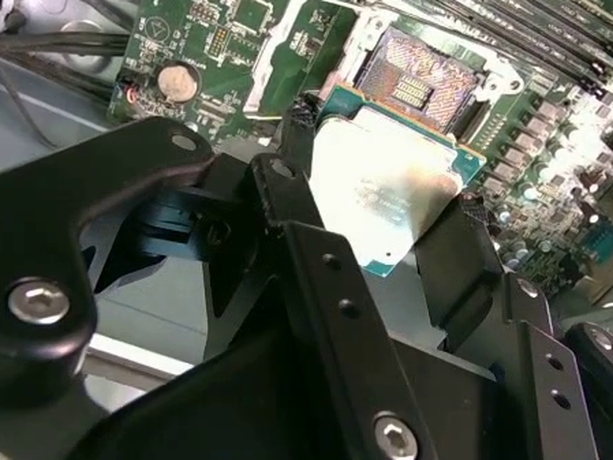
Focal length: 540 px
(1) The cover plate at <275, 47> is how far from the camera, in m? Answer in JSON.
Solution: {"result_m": 0.27}
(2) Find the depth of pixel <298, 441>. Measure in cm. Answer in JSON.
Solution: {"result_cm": 7}
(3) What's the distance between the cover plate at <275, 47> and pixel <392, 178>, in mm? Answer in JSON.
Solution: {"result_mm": 154}
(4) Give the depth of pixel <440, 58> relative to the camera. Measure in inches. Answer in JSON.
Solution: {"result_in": 11}
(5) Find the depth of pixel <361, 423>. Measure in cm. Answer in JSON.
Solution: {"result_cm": 6}
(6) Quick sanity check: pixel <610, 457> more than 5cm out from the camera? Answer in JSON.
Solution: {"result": true}
